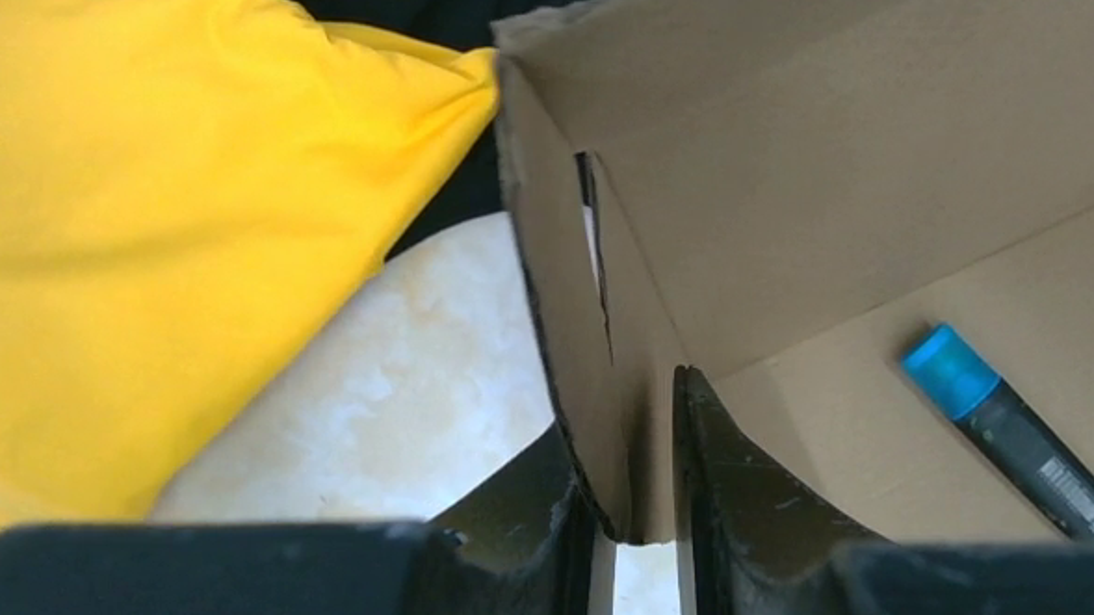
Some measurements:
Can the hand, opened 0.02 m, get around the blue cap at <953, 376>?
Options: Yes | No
No
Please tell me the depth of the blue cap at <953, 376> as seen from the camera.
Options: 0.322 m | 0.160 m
0.322 m
